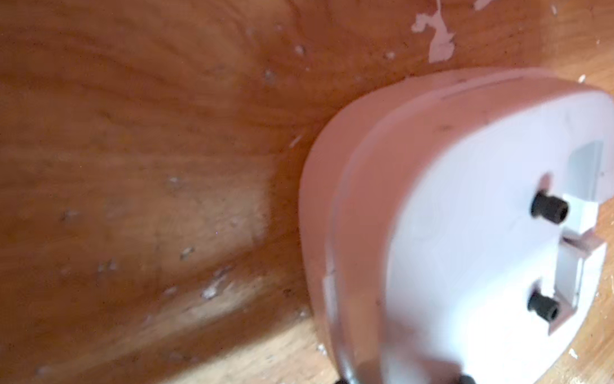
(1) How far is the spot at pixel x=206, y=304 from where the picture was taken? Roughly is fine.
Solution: roughly 10 centimeters
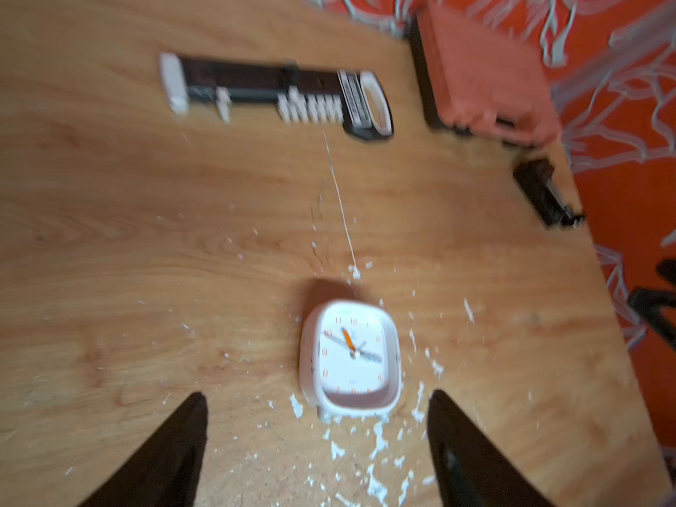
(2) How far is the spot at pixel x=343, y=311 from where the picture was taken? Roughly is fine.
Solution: roughly 26 centimeters
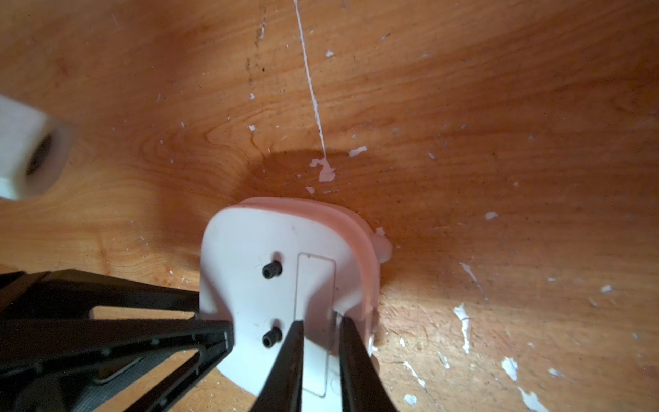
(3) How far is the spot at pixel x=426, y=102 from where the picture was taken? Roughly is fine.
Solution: roughly 11 centimeters
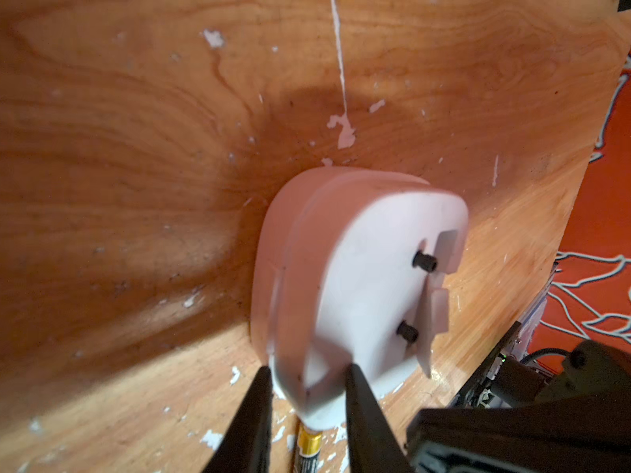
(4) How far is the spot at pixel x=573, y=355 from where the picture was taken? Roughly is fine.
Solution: roughly 16 centimeters
